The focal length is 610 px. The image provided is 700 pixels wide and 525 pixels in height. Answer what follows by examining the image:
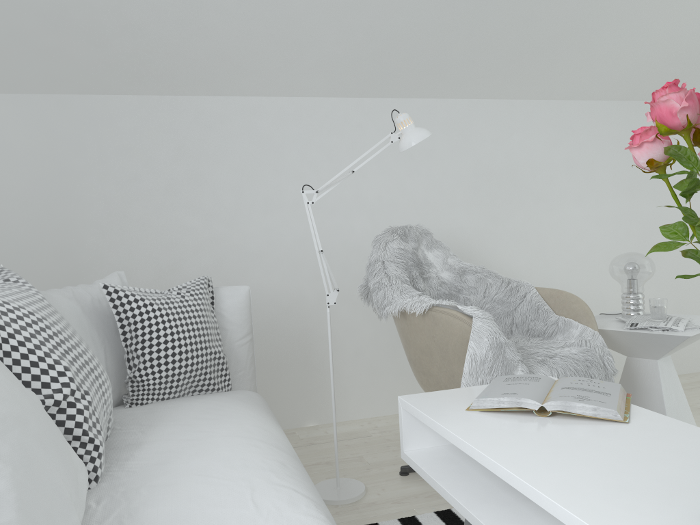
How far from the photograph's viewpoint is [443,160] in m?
3.18

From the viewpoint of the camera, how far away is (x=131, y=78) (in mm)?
2668

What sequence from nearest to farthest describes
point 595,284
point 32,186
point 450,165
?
point 32,186 < point 450,165 < point 595,284

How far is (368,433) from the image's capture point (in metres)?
2.85

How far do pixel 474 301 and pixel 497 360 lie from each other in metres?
0.69

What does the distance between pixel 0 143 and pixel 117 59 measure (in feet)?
2.06

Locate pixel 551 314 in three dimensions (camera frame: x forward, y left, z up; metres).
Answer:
(2.36, -0.79, -0.20)

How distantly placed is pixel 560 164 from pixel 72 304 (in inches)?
103

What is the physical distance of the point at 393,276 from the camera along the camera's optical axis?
90.8 inches

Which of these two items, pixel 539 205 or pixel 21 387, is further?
pixel 539 205

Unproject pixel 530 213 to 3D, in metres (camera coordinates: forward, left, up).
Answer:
(3.32, -0.99, 0.27)

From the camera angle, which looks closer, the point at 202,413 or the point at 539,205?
the point at 202,413

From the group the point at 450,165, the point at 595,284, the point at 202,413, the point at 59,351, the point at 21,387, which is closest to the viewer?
the point at 21,387

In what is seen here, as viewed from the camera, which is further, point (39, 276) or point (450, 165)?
point (450, 165)

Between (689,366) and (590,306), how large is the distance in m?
0.80

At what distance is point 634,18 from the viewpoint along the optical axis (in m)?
2.93

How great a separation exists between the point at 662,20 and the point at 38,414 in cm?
319

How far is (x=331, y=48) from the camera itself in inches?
108

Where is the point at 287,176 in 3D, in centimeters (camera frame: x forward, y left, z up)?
(295, 30, 42)

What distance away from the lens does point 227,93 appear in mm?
2856

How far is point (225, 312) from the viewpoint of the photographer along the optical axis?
218cm

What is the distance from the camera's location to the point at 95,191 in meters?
2.72

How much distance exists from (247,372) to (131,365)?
475 millimetres
